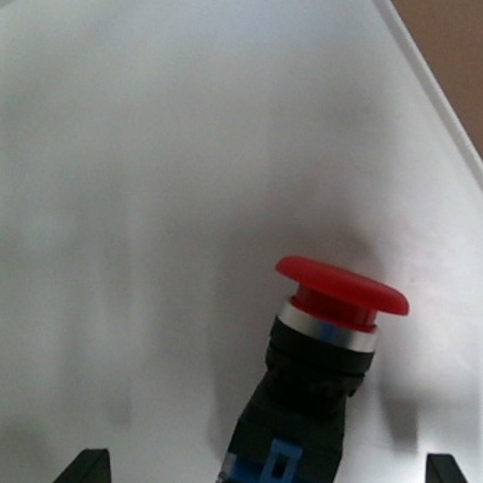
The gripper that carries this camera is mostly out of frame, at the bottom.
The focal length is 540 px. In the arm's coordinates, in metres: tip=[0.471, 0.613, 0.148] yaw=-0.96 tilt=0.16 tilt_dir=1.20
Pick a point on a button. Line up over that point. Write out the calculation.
Button: pixel (313, 400)
Where the gripper would land: (272, 466)
Gap right in the image ≈ 0.015 m
Gap up in the image ≈ 0.025 m
Image right, in the arm's axes = (cos(yaw), sin(yaw)) = (cos(-0.96), sin(-0.96)) = (0.574, -0.819)
Image up, in the arm's axes = (-sin(yaw), cos(yaw)) = (0.819, 0.574)
Move = gap right * image right + gap up * image up = 0.015 * (0.574, -0.819) + 0.025 * (0.819, 0.574) = (0.029, 0.002) m
Goal = tip + move = (0.471, 0.613) + (0.029, 0.002) = (0.500, 0.615) m
Length of the move = sqrt(0.029^2 + 0.002^2) = 0.029 m
Already lined up (within 0.02 m)? 0.029 >= 0.02, so no
